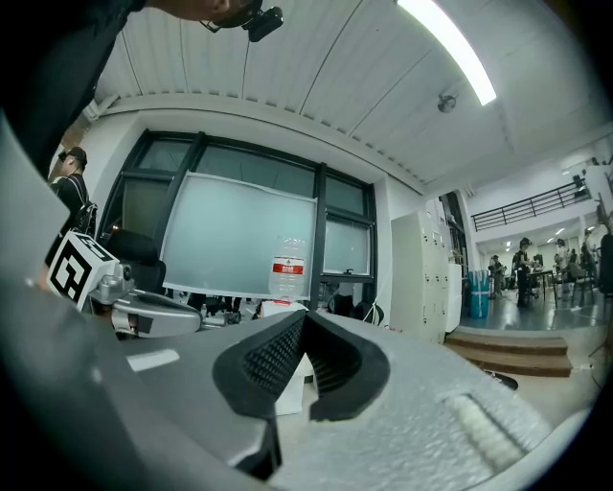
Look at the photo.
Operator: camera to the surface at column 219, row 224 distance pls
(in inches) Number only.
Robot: 52.9
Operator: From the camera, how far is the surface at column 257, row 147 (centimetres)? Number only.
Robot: 159.5
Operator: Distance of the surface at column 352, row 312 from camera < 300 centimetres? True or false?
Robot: true
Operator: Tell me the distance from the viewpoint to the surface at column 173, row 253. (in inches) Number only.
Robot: 44.6
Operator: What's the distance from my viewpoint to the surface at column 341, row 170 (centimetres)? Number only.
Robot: 194.8
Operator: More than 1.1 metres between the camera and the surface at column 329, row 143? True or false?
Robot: true
